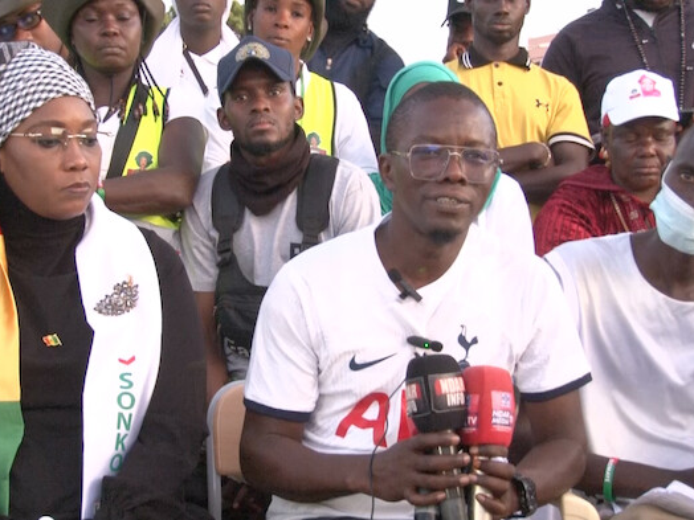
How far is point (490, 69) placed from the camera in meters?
6.28

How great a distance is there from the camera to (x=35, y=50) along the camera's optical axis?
11.9 feet

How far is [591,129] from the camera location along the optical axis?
657 centimetres

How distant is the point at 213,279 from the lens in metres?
4.77

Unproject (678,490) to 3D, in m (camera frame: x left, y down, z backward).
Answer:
(-0.97, 0.68, -3.23)

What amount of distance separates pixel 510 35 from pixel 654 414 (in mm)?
3034

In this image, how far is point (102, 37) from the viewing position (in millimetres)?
5142

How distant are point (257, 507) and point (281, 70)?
1907 millimetres

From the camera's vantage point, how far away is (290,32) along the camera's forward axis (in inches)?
227

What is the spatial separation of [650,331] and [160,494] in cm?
184

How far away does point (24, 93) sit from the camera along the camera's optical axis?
3476mm

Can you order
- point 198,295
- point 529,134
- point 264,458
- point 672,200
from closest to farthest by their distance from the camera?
1. point 264,458
2. point 672,200
3. point 198,295
4. point 529,134

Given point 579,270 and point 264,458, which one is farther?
point 579,270

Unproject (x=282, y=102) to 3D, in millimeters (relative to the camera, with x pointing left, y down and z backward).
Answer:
(287, -705, -4877)

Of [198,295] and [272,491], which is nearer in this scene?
[272,491]

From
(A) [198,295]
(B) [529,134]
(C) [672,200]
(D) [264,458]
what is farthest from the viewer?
(B) [529,134]

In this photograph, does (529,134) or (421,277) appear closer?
(421,277)

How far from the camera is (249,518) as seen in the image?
13.9 feet

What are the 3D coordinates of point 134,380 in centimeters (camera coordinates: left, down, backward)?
(69, 39, -353)

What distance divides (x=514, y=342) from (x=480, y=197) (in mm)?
469

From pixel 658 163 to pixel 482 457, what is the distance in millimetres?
3105

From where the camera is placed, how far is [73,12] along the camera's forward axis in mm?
5095

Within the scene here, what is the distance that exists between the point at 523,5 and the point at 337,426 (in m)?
3.75
